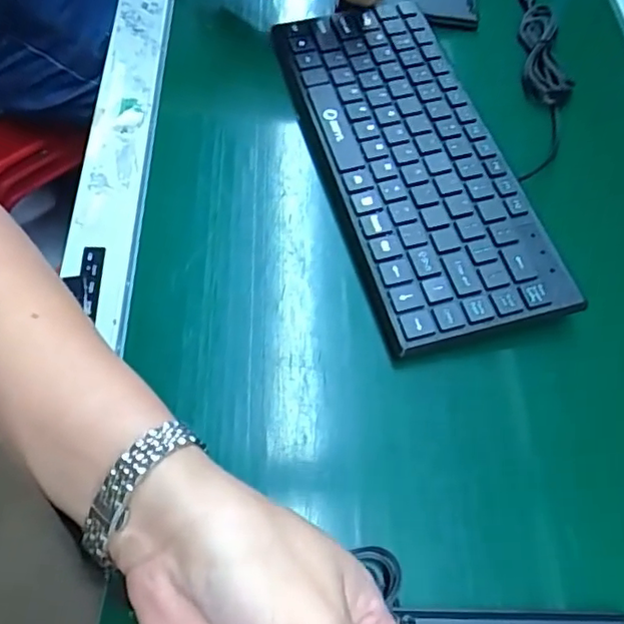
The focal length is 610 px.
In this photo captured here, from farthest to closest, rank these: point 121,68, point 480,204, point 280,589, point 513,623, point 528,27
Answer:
1. point 528,27
2. point 121,68
3. point 480,204
4. point 513,623
5. point 280,589

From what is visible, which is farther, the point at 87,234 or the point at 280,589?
the point at 87,234

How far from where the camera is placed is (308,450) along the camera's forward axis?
335 millimetres

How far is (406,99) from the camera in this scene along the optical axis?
45.1 cm

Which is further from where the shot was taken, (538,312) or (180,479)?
(538,312)

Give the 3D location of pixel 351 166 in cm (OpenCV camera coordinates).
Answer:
(2.7, -10.0, 42.0)

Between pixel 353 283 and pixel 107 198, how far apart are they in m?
0.173

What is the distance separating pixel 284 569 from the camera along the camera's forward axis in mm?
209

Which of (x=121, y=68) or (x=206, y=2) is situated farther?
(x=206, y=2)

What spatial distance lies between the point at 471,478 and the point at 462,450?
0.016 meters

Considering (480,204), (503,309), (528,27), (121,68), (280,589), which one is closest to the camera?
(280,589)

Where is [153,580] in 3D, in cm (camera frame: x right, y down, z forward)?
(-5.7, 9.7, 21.7)

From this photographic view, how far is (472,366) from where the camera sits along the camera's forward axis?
1.259 feet

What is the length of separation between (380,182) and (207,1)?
26.3 cm

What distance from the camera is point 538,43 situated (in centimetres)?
51.1

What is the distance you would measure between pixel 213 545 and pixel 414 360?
0.647ft

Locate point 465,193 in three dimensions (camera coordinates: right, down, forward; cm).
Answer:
(10.3, -7.9, 40.9)

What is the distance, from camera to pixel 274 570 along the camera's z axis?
0.207 m

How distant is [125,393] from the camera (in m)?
0.250

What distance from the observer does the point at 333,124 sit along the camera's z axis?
0.438 m

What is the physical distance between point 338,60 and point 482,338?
0.810 ft

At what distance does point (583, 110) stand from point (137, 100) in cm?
35.5

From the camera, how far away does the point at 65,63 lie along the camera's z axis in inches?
25.70
